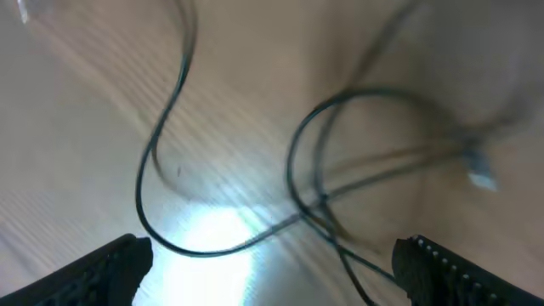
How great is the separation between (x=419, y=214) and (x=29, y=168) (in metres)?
0.38

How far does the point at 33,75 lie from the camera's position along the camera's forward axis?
27.5cm

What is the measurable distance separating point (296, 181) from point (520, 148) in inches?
7.36

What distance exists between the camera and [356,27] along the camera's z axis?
0.772 feet

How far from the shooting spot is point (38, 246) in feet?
0.94

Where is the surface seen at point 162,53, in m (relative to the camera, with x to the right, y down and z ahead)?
(-0.104, -0.093, 0.257)

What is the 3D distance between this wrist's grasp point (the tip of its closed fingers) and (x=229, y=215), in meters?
0.17

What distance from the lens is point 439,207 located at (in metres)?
0.23

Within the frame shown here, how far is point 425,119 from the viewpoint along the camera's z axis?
0.23m

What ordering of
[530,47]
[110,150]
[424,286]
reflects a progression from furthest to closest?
[110,150]
[530,47]
[424,286]

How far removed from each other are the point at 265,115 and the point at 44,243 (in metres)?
0.27

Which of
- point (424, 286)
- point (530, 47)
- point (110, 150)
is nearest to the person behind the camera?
point (424, 286)

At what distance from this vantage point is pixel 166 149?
262 mm

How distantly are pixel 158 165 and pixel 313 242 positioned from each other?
0.16 m

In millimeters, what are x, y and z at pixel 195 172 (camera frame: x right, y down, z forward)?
(-74, 19, 260)

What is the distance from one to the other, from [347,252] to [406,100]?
0.14 m

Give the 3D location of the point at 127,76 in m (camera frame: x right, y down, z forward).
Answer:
(-0.141, -0.073, 0.263)

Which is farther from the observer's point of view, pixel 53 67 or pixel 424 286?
pixel 53 67

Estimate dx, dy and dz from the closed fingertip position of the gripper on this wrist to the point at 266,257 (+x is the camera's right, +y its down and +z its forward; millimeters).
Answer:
(-6, 63, 161)

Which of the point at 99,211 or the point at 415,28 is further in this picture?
the point at 99,211

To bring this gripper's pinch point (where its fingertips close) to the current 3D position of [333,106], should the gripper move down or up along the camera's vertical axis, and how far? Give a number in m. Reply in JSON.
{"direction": "up", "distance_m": 0.074}

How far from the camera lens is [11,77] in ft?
0.91

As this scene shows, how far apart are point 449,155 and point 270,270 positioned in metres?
0.19

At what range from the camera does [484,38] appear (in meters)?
0.22

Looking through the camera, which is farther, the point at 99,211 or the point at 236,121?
the point at 99,211

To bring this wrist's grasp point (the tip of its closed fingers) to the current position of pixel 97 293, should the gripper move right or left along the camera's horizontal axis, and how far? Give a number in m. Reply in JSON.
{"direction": "left", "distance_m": 0.050}

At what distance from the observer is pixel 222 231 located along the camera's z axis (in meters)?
0.26
